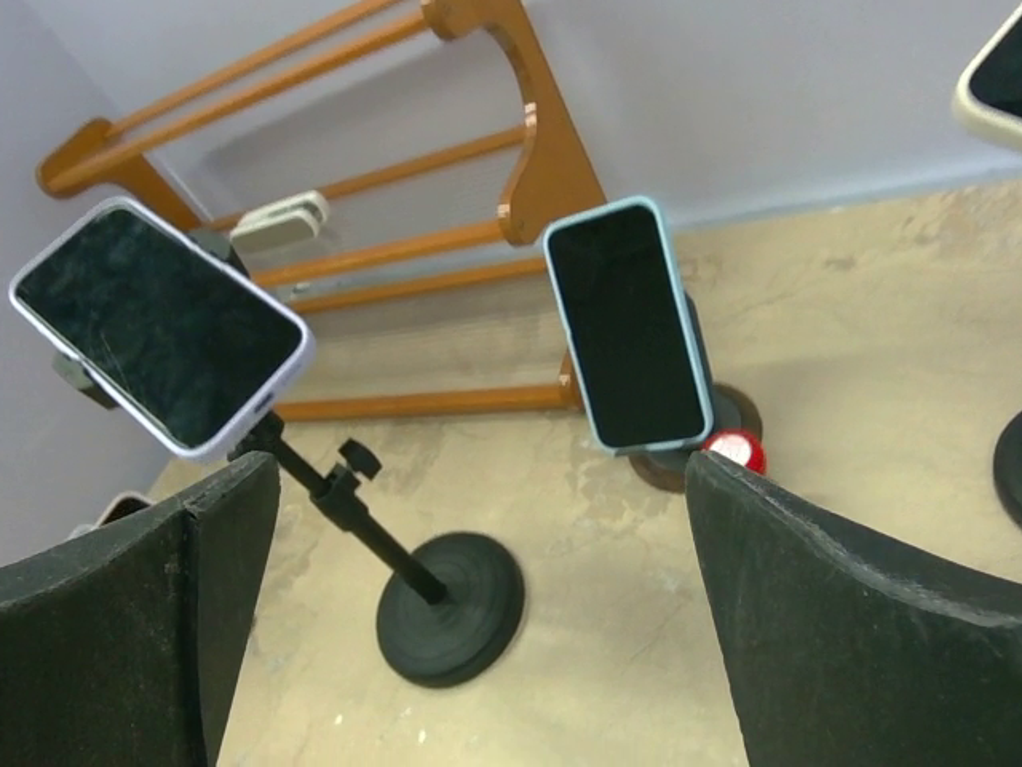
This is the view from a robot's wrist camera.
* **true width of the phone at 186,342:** 74 mm.
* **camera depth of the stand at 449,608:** 469 mm.
